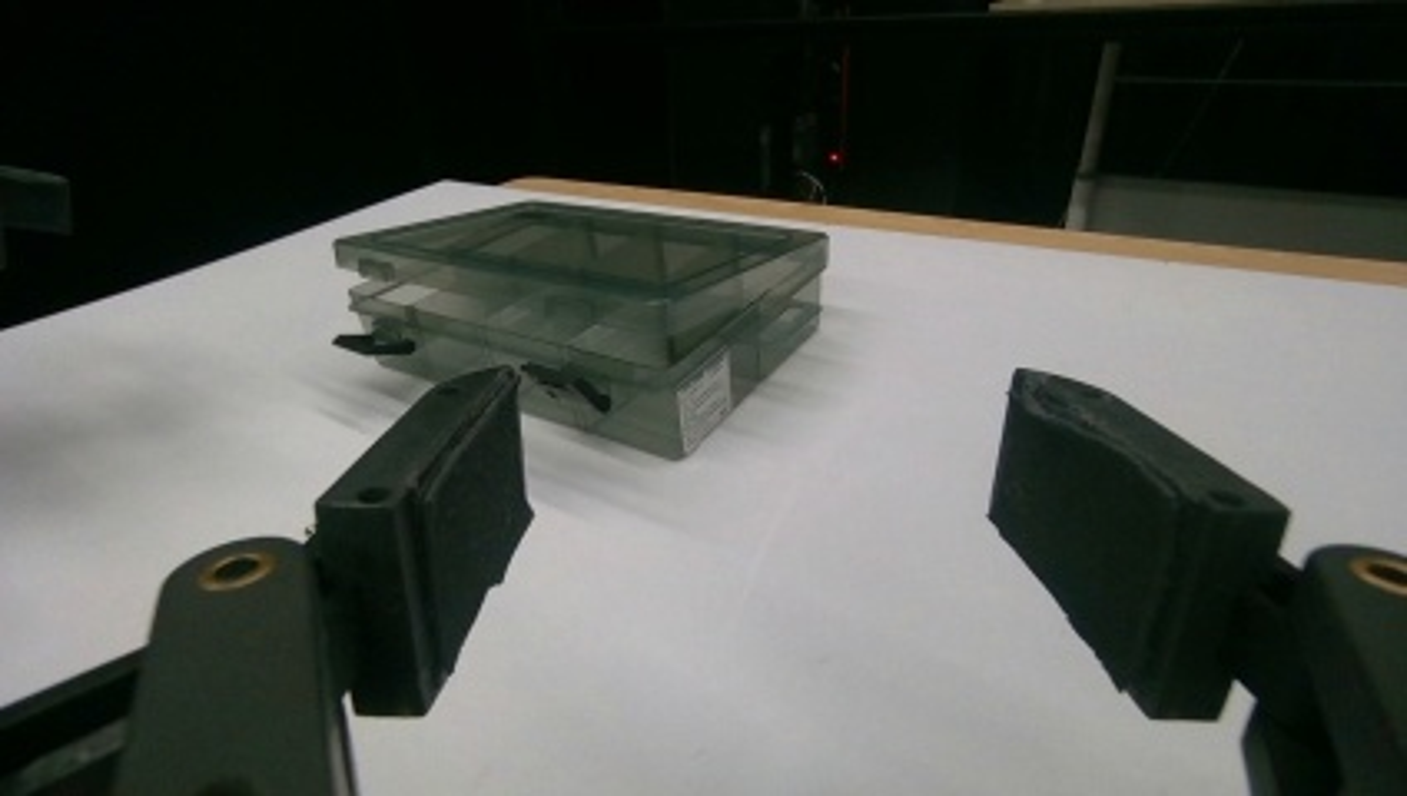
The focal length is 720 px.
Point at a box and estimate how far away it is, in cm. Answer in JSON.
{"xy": [642, 306], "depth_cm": 26.5}
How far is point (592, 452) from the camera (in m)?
0.28
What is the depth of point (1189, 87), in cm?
142.2
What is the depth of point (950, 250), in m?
0.43
